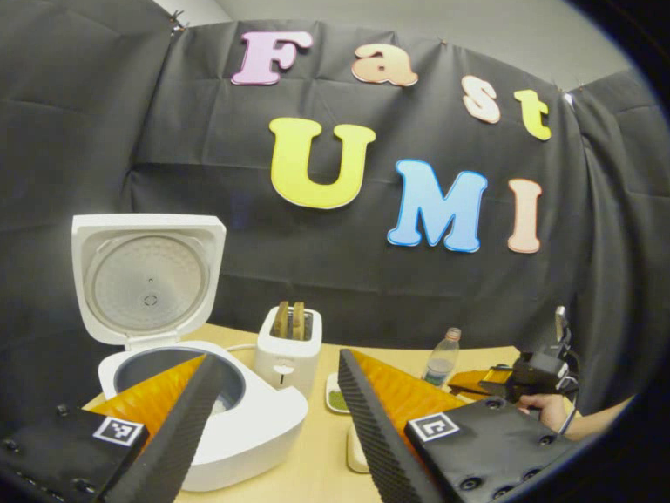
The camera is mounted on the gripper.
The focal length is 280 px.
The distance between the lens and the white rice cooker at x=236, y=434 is 250 millimetres.
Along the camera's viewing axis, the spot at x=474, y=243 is 935 millimetres out.
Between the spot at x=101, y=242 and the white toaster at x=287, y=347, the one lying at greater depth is the white toaster at x=287, y=347.
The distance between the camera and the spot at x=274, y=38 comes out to 791 millimetres.
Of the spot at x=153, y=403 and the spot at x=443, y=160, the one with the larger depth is the spot at x=443, y=160.
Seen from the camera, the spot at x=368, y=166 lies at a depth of 899 millimetres.
